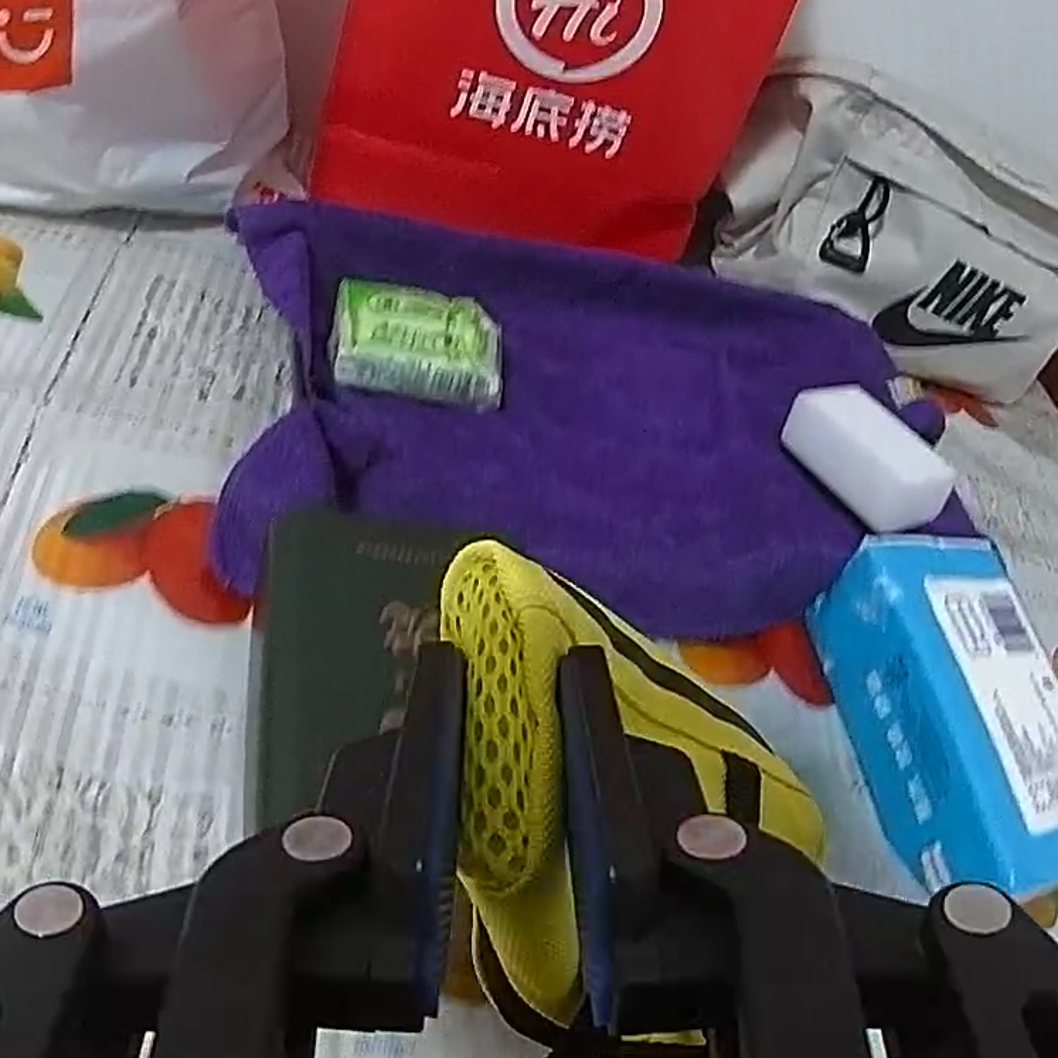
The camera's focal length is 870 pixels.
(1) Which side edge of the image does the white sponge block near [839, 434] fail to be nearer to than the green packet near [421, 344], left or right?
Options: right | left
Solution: left
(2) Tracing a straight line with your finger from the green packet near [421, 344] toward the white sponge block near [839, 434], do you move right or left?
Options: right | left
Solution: right
